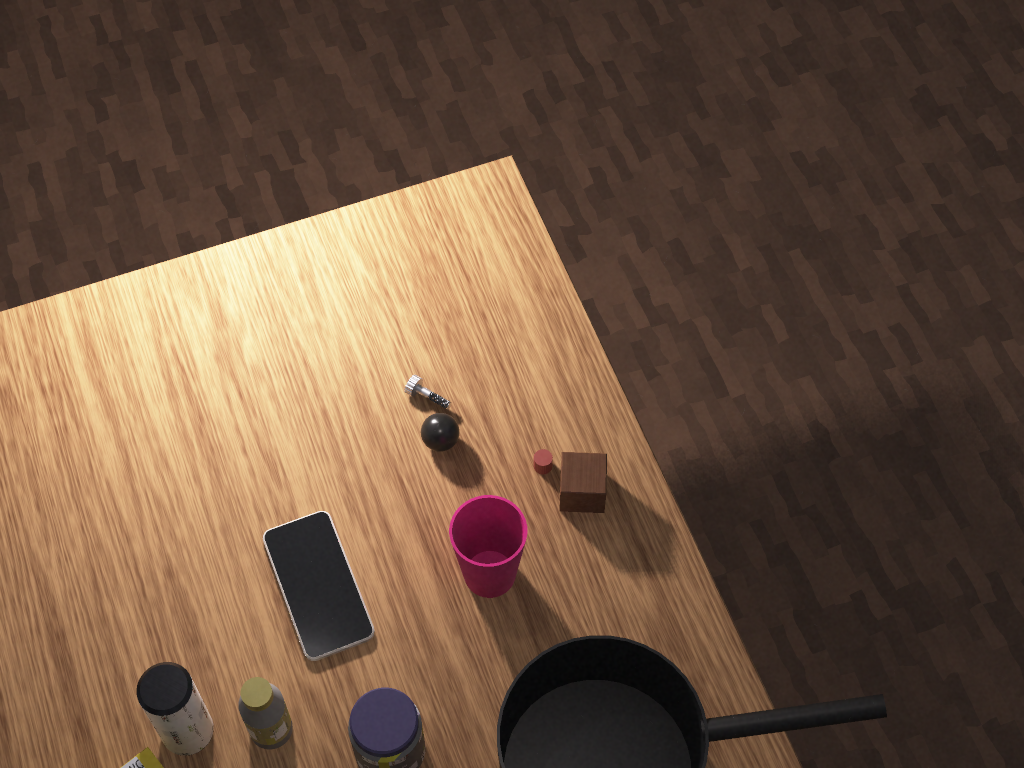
Question: Does the jar at pixel x=386, y=730 sit beyond the 0.8m mark from the camera?
(A) No
(B) Yes
Answer: (B)

Question: How far is it from the spot at x=244, y=671 over to the ball at pixel x=440, y=432?
(A) 0.21m
(B) 0.33m
Answer: (B)

Question: Determine the distance from the spot at x=872, y=579 to the bolt at pixel x=418, y=388.
(A) 0.29m
(B) 0.67m
(C) 0.44m
(D) 1.02m
Answer: (D)

